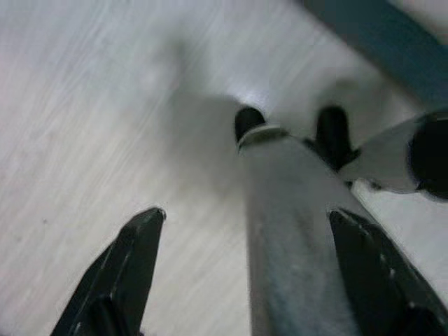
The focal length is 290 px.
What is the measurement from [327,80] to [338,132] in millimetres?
102

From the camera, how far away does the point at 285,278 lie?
0.107 metres

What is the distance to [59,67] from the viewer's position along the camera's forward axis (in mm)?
508

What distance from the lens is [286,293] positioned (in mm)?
102

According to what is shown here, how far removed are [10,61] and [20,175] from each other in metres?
0.216

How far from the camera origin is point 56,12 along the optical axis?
18.97 inches

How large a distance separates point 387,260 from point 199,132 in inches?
19.95

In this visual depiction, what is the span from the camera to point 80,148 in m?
0.557

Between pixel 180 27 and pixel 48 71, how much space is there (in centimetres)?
25.0

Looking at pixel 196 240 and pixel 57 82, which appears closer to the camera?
pixel 57 82

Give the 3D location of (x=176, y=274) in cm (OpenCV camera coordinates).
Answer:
(-11.2, 24.3, 64.6)

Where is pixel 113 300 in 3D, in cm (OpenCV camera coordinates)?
(-2.7, 3.2, 6.8)

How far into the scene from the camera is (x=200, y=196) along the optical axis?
59.7cm

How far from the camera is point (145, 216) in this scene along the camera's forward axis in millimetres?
98

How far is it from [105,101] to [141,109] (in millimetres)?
66

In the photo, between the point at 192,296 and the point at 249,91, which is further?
the point at 192,296

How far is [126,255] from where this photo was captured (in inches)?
3.07

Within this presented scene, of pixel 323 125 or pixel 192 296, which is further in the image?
pixel 192 296

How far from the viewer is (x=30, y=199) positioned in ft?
1.905

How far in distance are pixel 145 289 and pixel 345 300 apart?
6.7 cm

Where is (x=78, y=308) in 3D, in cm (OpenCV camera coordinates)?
(-3.4, 3.3, 6.5)
